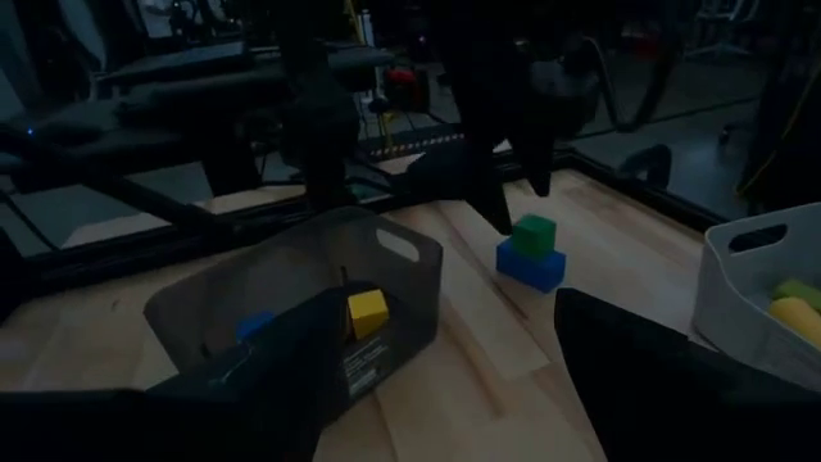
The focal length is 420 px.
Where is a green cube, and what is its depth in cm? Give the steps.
Pixel: (534, 229)
Opposite edges: (528, 255), (540, 217)
Size in pixels = sqrt((540 - 528)^2 + (255 - 217)^2) = 40 px
Real size: about 3.7 cm
Distance = focal length * real size / size in pixels = 420 * 3.7 / 40 = 38.9 cm
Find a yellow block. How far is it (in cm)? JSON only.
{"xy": [366, 303], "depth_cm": 34.1}
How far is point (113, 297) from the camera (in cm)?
44.5
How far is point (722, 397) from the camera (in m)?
0.056
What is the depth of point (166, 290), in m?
0.304
